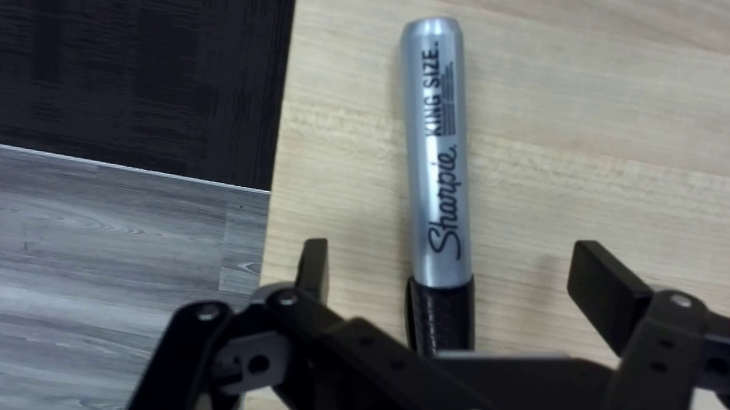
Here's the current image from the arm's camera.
Point (148, 271) and point (614, 331): which of them is farther from the lens?
point (148, 271)
Tell me the distance between the camera and point (500, 79).
16.2 centimetres
How far does point (115, 197) lie from the point of view of this shot?
102.2 centimetres
